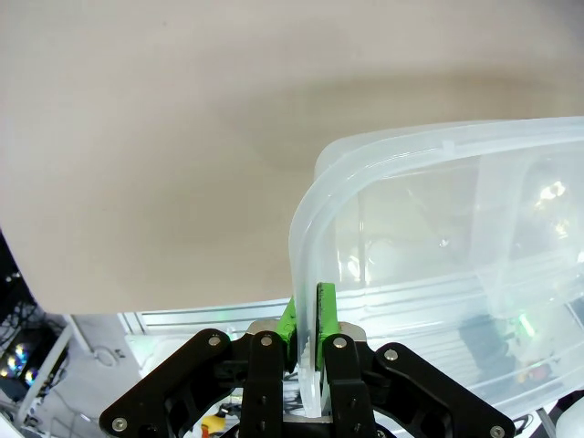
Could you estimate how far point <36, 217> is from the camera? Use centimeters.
Looks like 34.8 centimeters.

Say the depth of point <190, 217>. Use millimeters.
Looks like 356 millimeters.

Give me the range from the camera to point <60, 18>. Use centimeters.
It's about 24.5 centimeters away.

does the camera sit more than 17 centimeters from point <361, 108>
Yep.

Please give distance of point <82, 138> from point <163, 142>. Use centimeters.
Roughly 10.2 centimeters in a straight line.

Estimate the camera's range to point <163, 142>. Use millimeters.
About 318 millimeters.

